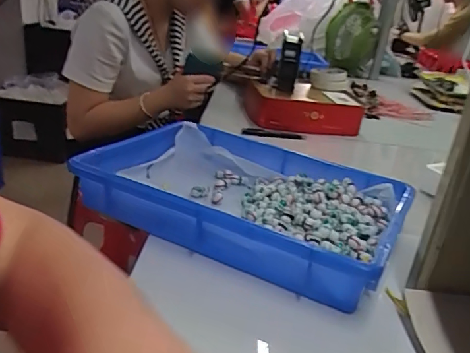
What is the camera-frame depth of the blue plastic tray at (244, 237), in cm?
57.3
